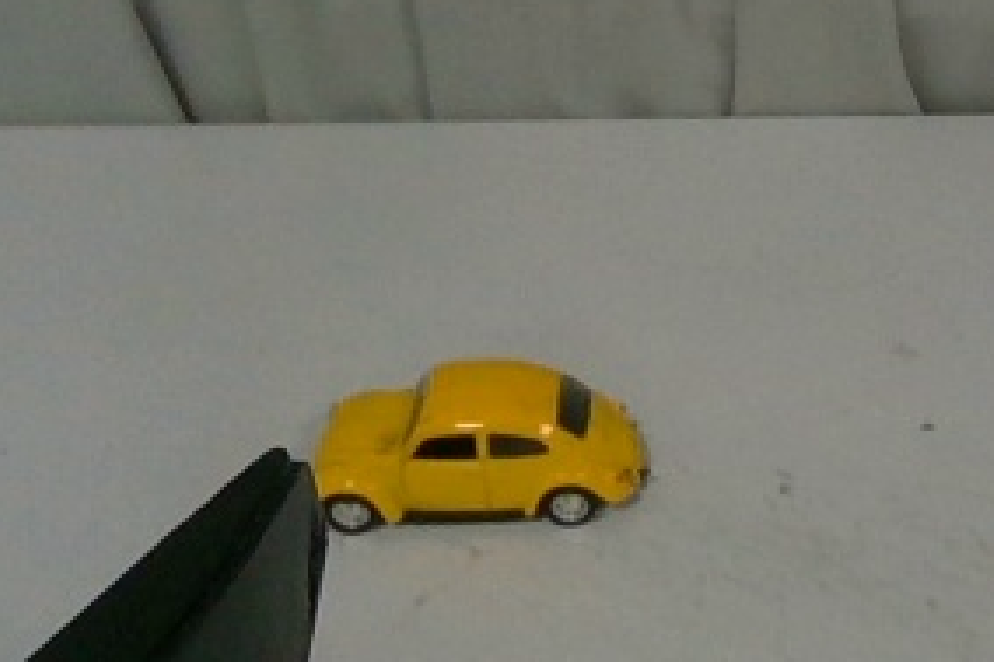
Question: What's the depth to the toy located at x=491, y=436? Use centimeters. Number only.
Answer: 39.2

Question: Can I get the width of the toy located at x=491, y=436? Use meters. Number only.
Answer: 0.044

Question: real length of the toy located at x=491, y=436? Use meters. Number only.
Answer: 0.094

